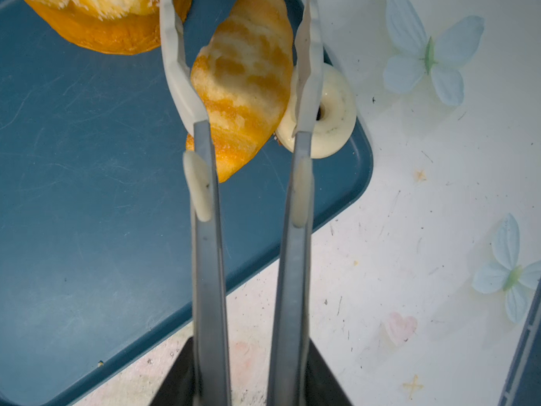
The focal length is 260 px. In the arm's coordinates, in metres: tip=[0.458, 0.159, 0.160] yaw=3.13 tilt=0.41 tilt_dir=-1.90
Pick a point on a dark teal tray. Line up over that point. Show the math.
Dark teal tray: pixel (30, 259)
Spot straight below the gripper: (220, 248)
Offset right in the picture ≈ -0.152 m
Offset up in the picture ≈ -0.001 m
Picture right, in the arm's axes = (cos(yaw), sin(yaw)) = (cos(3.13), sin(3.13)) = (-1.000, 0.012)
Picture up, in the arm's axes = (-sin(yaw), cos(yaw)) = (-0.012, -1.000)
Move = offset right · picture right + offset up · picture up = -0.152 · (-1.000, 0.012) + (-0.001) · (-0.012, -1.000) = (0.152, -0.001) m
Goal = tip + move = (0.458, 0.159) + (0.152, -0.001) = (0.610, 0.158) m
Distance to move = √(0.152² + (-0.001)²) = 0.152 m
Lined up before the move (within 0.02 m)? 0.152 ≥ 0.02, so no
